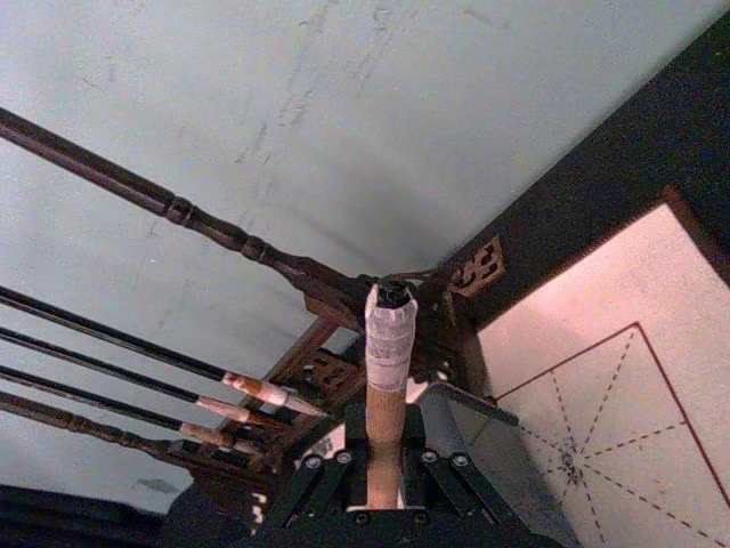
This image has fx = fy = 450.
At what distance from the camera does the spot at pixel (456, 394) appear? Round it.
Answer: Its depth is about 22 cm.
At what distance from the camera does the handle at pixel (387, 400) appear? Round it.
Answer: Its depth is about 14 cm.
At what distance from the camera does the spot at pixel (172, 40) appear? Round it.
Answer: Its depth is about 27 cm.
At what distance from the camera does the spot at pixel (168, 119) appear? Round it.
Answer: Its depth is about 31 cm.
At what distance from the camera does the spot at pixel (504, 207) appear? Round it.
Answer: Its depth is about 35 cm.
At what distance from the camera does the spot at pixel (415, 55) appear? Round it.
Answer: Its depth is about 27 cm.
